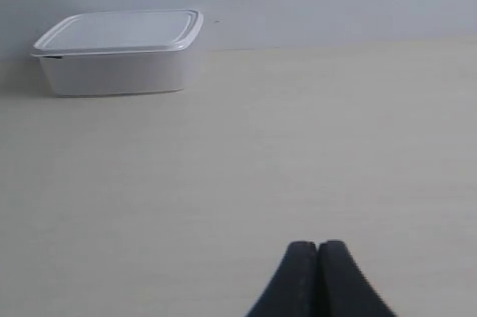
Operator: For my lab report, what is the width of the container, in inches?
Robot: To fit around the container, the fingers should spread 7.2 in.
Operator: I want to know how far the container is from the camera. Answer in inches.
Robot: The image puts the container at a depth of 22.5 in.
